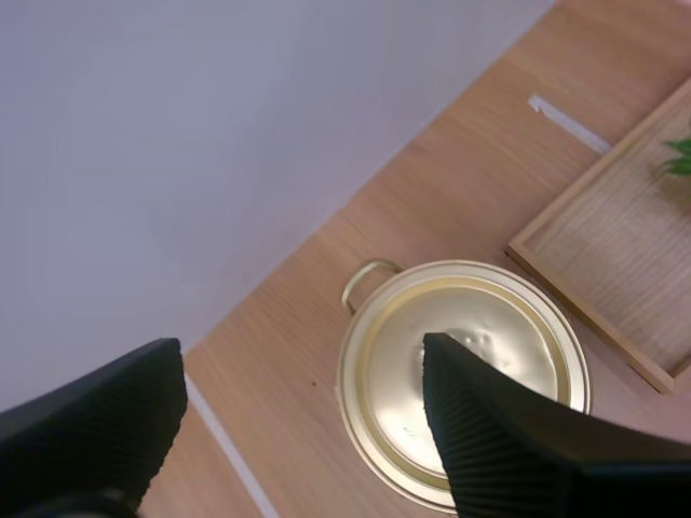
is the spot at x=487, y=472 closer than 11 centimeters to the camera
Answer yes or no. Yes
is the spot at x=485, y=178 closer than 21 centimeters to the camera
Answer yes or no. No
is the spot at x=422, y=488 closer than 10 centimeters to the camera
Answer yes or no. No
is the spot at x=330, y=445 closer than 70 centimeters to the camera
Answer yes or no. Yes
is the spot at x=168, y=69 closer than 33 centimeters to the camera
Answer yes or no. Yes
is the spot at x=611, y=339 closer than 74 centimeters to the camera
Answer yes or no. Yes
